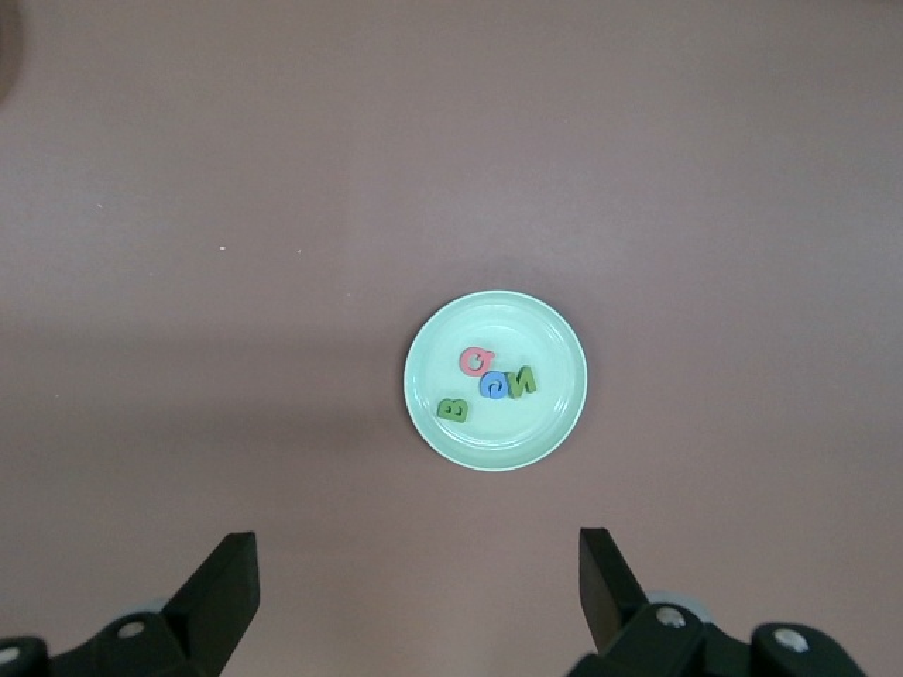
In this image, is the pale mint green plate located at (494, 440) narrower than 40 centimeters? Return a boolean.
true
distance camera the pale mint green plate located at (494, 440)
About 24.2 inches from the camera.
